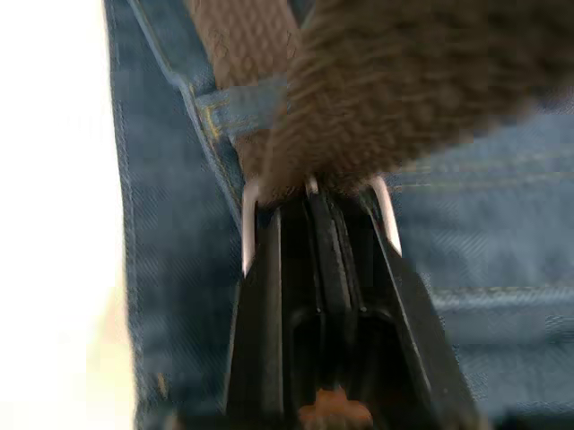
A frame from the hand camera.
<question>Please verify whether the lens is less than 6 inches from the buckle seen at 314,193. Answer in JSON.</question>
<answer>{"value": true}</answer>
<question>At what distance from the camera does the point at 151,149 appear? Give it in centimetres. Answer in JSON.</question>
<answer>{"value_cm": 12.3}</answer>
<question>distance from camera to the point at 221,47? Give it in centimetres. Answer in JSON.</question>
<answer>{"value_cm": 11.7}</answer>
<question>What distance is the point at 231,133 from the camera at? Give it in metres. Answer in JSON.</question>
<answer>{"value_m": 0.111}</answer>
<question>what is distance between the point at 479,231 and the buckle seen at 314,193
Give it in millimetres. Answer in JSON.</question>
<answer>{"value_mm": 56}</answer>
